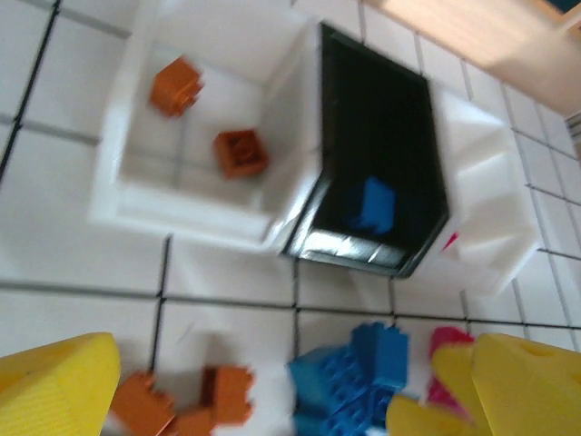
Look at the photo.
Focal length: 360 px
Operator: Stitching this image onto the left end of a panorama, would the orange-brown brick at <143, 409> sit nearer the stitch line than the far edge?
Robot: no
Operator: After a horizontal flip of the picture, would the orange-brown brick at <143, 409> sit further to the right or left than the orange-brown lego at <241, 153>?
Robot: right
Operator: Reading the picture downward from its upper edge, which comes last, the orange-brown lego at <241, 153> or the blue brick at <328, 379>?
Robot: the blue brick
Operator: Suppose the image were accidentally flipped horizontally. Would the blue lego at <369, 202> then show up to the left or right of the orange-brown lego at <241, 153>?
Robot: left
